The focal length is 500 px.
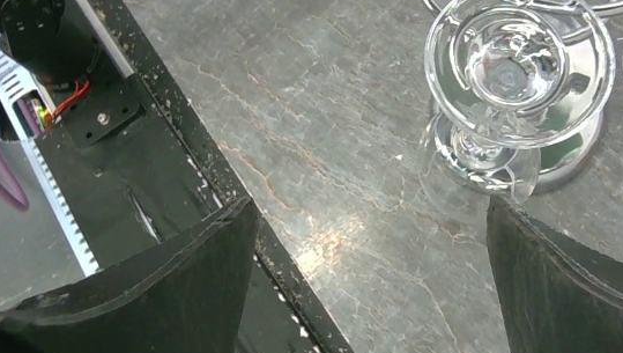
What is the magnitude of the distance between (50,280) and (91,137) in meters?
0.133

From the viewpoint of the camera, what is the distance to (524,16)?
0.605 ft

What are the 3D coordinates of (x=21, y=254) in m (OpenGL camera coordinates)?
(-0.255, -0.068, -0.481)

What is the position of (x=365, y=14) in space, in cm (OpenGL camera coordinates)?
(5.5, 16.2, -48.8)

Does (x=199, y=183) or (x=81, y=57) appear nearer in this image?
(x=199, y=183)

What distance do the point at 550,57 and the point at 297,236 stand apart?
28.4 centimetres

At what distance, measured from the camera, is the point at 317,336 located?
39.7 cm

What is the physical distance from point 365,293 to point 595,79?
26.8 cm

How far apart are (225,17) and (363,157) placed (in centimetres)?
22.0

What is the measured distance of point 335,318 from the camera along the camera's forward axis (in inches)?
15.61

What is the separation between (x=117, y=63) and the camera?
0.539 m

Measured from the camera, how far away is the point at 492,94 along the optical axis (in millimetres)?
181

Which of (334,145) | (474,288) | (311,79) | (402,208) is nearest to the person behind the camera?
(474,288)

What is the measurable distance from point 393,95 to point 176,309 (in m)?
0.382

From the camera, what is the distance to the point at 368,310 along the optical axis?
39.3cm

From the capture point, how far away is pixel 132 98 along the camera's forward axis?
19.94 inches

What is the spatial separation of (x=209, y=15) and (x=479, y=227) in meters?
0.350

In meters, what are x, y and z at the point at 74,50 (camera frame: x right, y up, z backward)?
(-0.222, 0.120, -0.497)

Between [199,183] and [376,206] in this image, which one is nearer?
[376,206]

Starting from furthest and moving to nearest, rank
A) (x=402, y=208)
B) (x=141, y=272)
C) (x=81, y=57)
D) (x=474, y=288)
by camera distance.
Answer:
(x=81, y=57) > (x=402, y=208) > (x=474, y=288) > (x=141, y=272)

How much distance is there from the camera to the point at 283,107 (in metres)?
0.474

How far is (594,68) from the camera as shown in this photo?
0.171 meters
